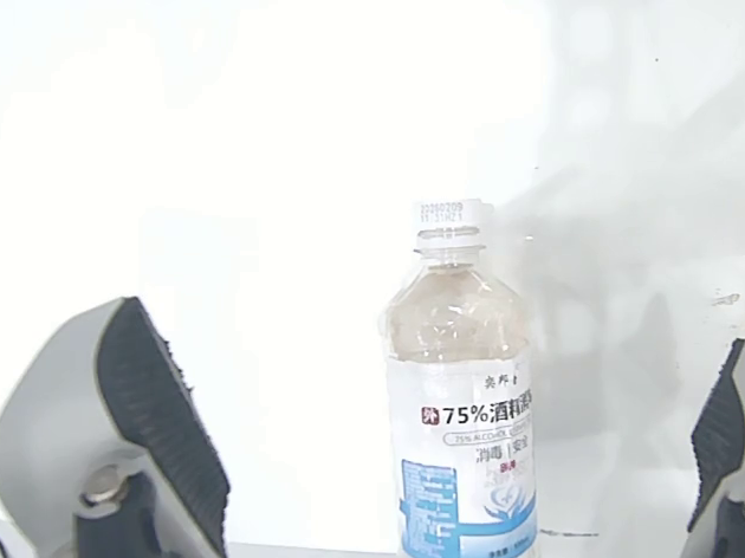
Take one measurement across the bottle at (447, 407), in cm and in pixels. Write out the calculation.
Actual size ≈ 5.6 cm
Endpoints: (390, 411), (531, 403)
Size in the image = √((531 - 390)² + (411 - 403)²) = 141 px
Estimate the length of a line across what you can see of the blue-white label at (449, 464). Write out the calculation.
Actual size ≈ 5.5 cm
Endpoints: (396, 466), (533, 461)
Size in the image = √((533 - 396)² + (466 - 461)²) = 137 px
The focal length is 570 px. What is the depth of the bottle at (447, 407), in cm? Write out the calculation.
Depth = focal length × actual size / size in the image = 570 × 5.6 / 141 = 22.6 cm
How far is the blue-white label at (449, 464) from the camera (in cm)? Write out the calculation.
Depth = focal length × actual size / size in the image = 570 × 5.5 / 137 = 22.9 cm
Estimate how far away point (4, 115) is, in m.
0.271
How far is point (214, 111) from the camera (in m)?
0.268
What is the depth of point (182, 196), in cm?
27.8
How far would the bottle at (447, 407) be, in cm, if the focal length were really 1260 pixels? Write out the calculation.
Depth = focal length × actual size / size in the image = 1260 × 5.6 / 141 = 50.0 cm
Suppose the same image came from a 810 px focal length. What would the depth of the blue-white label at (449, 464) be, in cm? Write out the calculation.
Depth = focal length × actual size / size in the image = 810 × 5.5 / 137 = 32.5 cm
